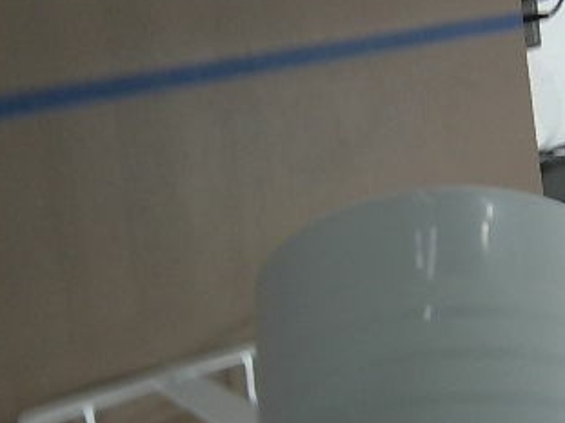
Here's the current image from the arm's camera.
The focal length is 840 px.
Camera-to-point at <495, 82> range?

About 49.9 centimeters.

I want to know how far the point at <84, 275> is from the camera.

About 38.2 centimeters.

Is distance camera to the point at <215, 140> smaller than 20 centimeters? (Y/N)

N.

